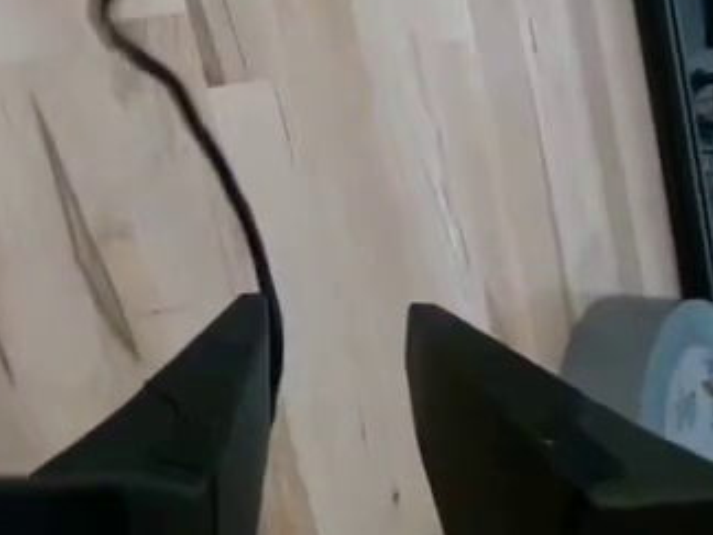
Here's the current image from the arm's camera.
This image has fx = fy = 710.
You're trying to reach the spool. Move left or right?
right
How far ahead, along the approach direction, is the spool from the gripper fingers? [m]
around 0.243 m
